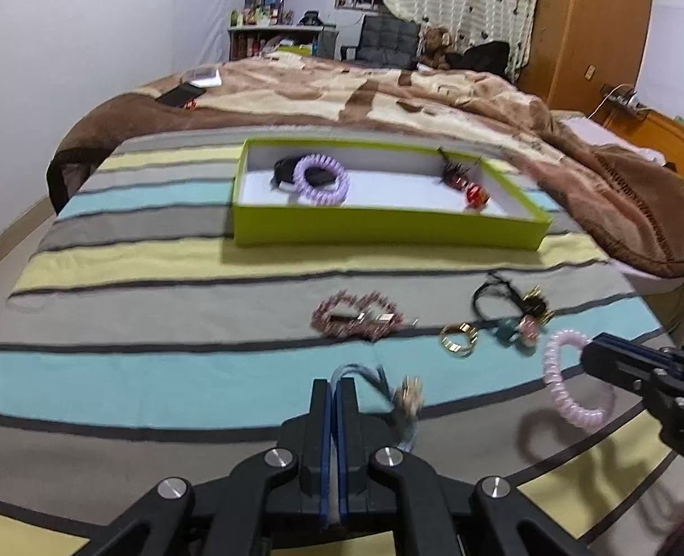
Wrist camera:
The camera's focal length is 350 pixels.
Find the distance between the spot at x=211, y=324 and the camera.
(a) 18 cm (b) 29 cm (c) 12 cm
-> (a) 18 cm
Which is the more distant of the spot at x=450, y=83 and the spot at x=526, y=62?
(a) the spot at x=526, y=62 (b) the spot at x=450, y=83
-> (a) the spot at x=526, y=62
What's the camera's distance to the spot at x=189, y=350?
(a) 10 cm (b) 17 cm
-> (b) 17 cm
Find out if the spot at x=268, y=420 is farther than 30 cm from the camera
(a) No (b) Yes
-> (a) No
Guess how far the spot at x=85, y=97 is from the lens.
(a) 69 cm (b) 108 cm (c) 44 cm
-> (b) 108 cm
